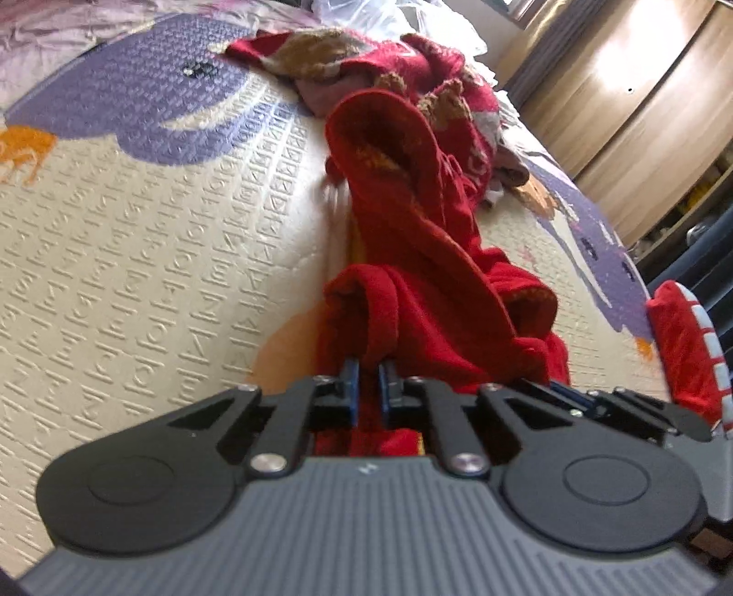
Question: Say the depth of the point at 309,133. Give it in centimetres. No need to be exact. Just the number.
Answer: 34

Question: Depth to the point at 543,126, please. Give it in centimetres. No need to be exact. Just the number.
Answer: 150

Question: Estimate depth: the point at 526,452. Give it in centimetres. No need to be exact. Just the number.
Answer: 6

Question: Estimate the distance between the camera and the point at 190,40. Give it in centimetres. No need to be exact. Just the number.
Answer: 36

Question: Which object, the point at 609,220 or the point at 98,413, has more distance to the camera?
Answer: point at 609,220

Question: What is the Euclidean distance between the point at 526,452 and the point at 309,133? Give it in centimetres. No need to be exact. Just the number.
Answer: 36

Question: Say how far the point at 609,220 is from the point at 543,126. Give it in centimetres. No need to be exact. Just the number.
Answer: 70

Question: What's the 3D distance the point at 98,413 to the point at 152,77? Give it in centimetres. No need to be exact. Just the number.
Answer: 36

